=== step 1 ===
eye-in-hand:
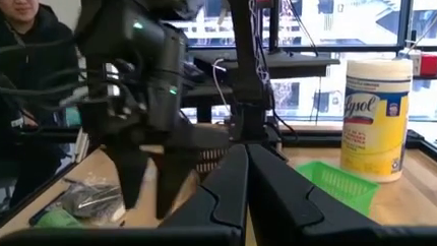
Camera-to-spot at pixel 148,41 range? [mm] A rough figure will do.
327 mm
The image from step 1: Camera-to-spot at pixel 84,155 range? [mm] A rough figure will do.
709 mm
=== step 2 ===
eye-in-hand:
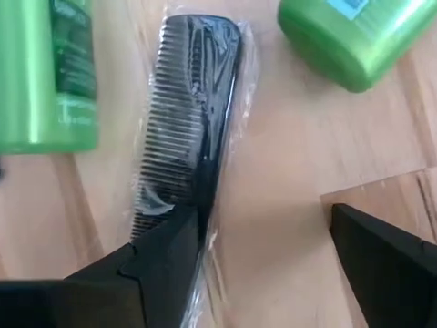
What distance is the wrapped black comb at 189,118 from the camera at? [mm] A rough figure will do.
87 mm
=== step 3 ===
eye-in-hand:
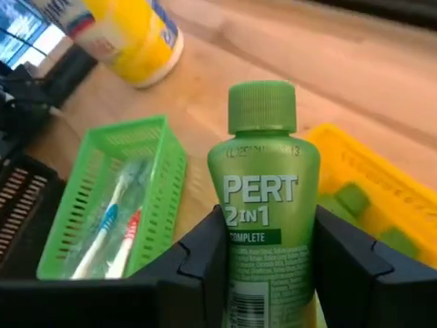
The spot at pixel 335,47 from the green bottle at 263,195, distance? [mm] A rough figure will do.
255 mm
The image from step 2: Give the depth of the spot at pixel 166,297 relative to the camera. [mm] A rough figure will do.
72 mm
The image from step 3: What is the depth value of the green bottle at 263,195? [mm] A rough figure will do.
83 mm
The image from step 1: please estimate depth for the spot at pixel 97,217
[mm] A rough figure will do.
482 mm
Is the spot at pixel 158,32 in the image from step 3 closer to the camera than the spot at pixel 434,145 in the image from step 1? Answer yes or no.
yes
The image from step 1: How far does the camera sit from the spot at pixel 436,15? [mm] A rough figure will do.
3277 mm
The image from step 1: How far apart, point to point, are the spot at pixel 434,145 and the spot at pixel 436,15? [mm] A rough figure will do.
3333 mm
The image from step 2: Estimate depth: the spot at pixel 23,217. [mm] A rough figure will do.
94 mm
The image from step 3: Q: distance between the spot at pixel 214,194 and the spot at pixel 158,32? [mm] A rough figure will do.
210 mm
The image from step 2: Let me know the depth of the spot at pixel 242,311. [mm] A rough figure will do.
93 mm
